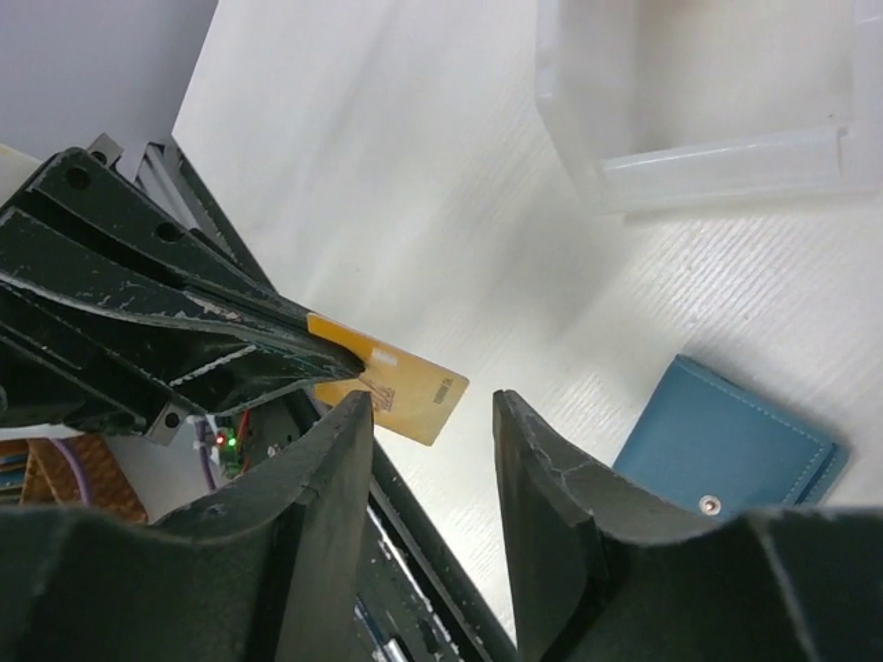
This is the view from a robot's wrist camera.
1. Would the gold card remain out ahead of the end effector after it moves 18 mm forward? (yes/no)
yes
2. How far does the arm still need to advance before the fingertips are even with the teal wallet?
44 mm
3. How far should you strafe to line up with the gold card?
left: 5 mm
